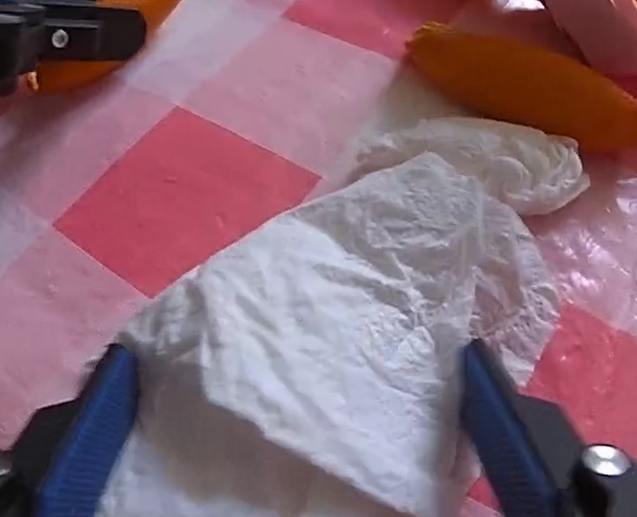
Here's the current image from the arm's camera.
The estimated depth of the spot at (7, 501) from the camera is 2.6 inches.
The estimated depth of the spot at (565, 267) from the camera is 5.3 inches.
The estimated depth of the spot at (590, 215) from the camera is 5.6 inches.
The estimated depth of the spot at (421, 36) from the camera is 6.4 inches.
The estimated depth of the spot at (295, 431) from the camera is 3.8 inches.
